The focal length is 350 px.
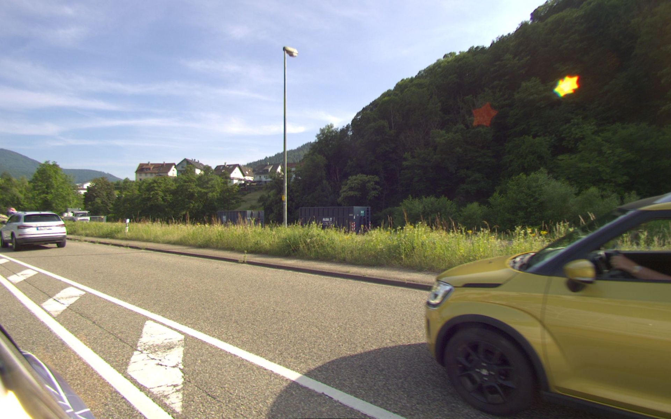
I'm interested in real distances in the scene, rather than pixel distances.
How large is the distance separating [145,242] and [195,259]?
27.0 feet

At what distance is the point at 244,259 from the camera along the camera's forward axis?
1009cm

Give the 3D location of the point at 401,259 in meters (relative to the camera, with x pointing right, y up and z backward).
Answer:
(1.70, -1.20, -8.35)

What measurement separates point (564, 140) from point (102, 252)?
78.9 meters

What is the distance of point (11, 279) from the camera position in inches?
327

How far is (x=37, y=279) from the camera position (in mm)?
8171

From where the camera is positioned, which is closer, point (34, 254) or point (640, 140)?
point (34, 254)

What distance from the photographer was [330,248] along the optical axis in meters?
9.86

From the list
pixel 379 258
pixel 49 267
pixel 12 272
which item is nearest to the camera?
pixel 379 258

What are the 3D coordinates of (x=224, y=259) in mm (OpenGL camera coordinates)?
(-3119, -1464, -10319)

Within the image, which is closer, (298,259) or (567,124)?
(298,259)

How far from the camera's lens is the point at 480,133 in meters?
74.8

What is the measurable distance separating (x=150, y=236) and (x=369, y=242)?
43.7 feet

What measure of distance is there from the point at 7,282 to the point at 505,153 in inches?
3340

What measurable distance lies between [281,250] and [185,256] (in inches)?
138

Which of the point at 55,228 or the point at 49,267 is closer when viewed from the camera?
the point at 49,267

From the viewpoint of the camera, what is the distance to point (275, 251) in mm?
11151

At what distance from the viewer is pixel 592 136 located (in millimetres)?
59806

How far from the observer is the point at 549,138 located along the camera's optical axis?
70588mm

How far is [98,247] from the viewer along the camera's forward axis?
16.7 metres

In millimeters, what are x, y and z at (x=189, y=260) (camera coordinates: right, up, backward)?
(-4329, -1555, -10690)

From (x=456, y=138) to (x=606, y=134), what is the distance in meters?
26.1

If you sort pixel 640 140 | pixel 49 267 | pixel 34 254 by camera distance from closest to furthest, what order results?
pixel 49 267
pixel 34 254
pixel 640 140
